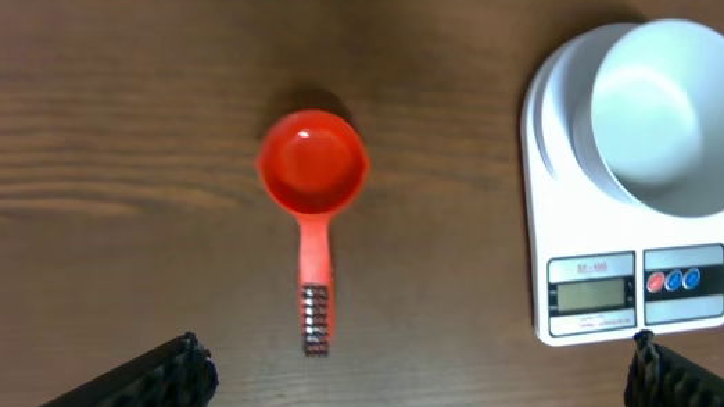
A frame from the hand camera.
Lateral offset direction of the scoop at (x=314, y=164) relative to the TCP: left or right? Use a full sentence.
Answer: The scoop at (x=314, y=164) lies to the gripper's left.
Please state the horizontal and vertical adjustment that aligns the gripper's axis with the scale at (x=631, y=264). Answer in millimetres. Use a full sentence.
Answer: To line the gripper up with the scale at (x=631, y=264) in its own frame, it should move 147 mm to the right and 103 mm down.
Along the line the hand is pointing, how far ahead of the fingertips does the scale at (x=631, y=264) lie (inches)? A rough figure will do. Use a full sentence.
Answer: The forward distance from the fingertips along the gripper's pointing direction to the scale at (x=631, y=264) is 8 in.
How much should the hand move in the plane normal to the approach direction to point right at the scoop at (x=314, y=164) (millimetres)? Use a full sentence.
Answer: The in-plane displacement from the gripper axis to the scoop at (x=314, y=164) amounts to 71 mm to the left and 31 mm down.
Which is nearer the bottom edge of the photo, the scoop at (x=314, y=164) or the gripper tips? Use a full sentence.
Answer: The gripper tips are nearer the bottom of the photo than the scoop at (x=314, y=164).
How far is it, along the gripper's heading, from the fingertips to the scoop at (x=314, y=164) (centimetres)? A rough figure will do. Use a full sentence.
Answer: Ignoring sideways offset, the scoop at (x=314, y=164) is ahead of the fingertips along the tool axis by 20 cm.
